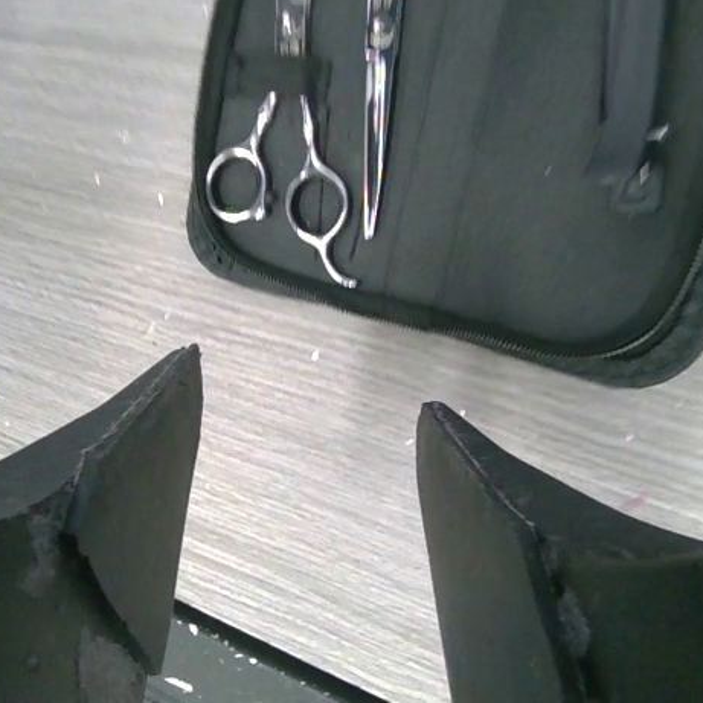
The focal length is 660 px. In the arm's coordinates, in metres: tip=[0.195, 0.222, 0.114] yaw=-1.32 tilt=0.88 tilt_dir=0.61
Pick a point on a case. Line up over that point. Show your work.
Case: pixel (592, 89)
Going straight down, the gripper lands at: (418, 365)
Error right in the image ≈ 0.057 m
Error up in the image ≈ 0.095 m
Image right, in the arm's axes = (cos(yaw), sin(yaw)) = (cos(-1.32), sin(-1.32)) = (0.248, -0.969)
Image up, in the arm's axes = (-sin(yaw), cos(yaw)) = (0.969, 0.248)
Move = error right × image right + error up × image up = 0.057 × (0.248, -0.969) + 0.095 × (0.969, 0.248) = (0.106, -0.032) m
Target = tip + move = (0.195, 0.222) + (0.106, -0.032) = (0.301, 0.190) m
Distance to move = √(0.106² + (-0.032)²) = 0.111 m
Already lined up (within 0.02 m)? 0.111 ≥ 0.02, so no
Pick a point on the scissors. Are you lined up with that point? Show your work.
Scissors: pixel (241, 150)
Going straight down, the gripper lands at: (418, 365)
Error right in the image ≈ -0.070 m
Error up in the image ≈ 0.082 m
Image right, in the arm's axes = (cos(yaw), sin(yaw)) = (cos(-1.32), sin(-1.32)) = (0.248, -0.969)
Image up, in the arm's axes = (-sin(yaw), cos(yaw)) = (0.969, 0.248)
Move = error right × image right + error up × image up = -0.070 × (0.248, -0.969) + 0.082 × (0.969, 0.248) = (0.062, 0.088) m
Target = tip + move = (0.195, 0.222) + (0.062, 0.088) = (0.257, 0.310) m
Distance to move = √(0.062² + 0.088²) = 0.108 m
Lined up (within 0.02 m)? 0.108 ≥ 0.02, so no
